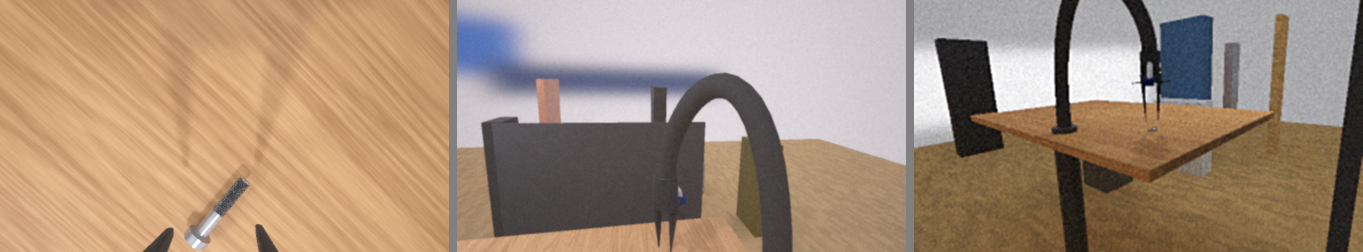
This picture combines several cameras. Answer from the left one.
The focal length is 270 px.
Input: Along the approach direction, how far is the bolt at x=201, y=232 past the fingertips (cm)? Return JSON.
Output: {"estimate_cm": 2.8}
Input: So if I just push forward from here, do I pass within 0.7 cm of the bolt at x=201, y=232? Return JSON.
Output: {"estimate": false}
